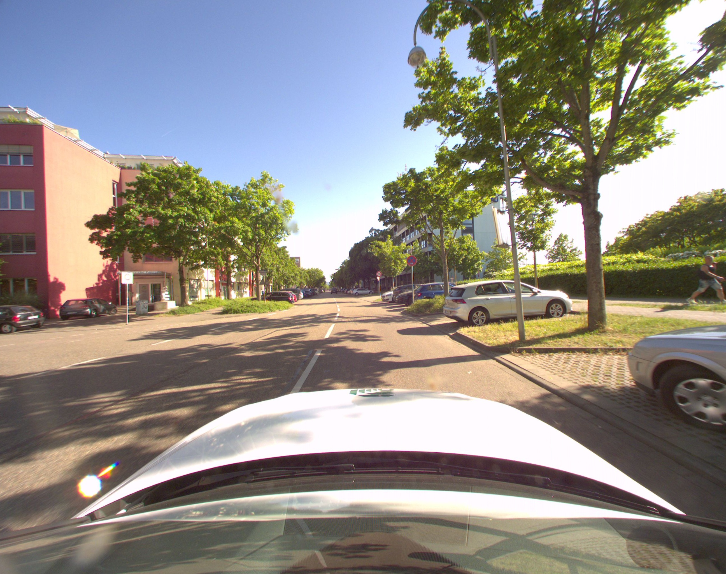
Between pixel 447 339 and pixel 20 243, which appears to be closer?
pixel 447 339

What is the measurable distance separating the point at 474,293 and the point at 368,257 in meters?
47.1

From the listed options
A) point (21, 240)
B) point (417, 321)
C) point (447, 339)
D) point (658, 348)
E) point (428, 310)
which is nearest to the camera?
point (658, 348)

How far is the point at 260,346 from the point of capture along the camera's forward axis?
289 inches

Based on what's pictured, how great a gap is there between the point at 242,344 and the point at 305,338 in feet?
5.74

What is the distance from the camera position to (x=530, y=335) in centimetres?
652

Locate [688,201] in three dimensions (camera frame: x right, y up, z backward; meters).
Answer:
(26.40, 6.81, -22.42)

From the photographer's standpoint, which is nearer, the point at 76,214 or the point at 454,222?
the point at 454,222

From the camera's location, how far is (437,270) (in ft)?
150

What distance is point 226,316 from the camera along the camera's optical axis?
17655 mm

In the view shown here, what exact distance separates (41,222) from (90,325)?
12839mm

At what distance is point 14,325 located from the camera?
14292 millimetres

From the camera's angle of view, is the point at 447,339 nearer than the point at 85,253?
Yes

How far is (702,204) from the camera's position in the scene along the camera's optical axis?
20197mm

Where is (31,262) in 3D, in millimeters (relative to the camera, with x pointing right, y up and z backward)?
(-26055, 1749, -21043)

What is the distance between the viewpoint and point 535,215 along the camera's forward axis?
14001 mm

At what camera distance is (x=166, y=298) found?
29.2 m

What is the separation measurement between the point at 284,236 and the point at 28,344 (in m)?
15.0

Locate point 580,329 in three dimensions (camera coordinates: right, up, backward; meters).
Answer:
(5.20, -1.06, -6.64)

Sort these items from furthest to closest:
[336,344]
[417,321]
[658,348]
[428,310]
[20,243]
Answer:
[20,243] > [428,310] > [417,321] > [336,344] > [658,348]

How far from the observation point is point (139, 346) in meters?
8.59

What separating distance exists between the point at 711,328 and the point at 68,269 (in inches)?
1379

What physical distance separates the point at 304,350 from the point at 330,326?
411cm
